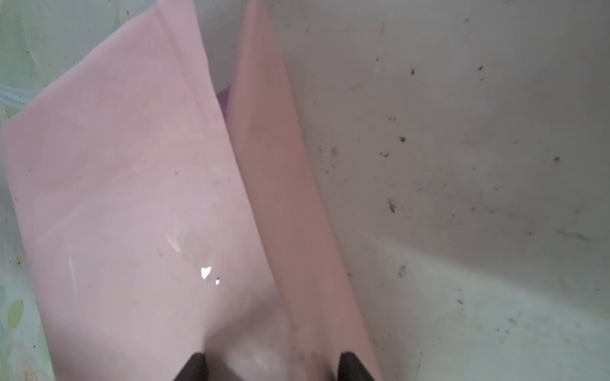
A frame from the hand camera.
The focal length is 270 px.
(1) Could you check which is nearer to the camera, the point at x=176, y=104 or the point at x=316, y=30?
Solution: The point at x=176, y=104 is in front.
(2) Could you check which is nearer to the camera, the paper at x=127, y=208 or the point at x=514, y=178?
Solution: The paper at x=127, y=208 is in front.
(3) Could you check which is nearer to the camera, the point at x=355, y=36 or the point at x=77, y=109?
Solution: The point at x=77, y=109 is in front.
(4) Could you check which is nearer to the camera, the point at x=20, y=265 or the point at x=450, y=131?
Solution: The point at x=450, y=131 is in front.
(5) How far apart are the paper at x=127, y=208 and the point at x=514, y=178 in real space, point to point?
Solution: Around 15.9 cm, point to point.
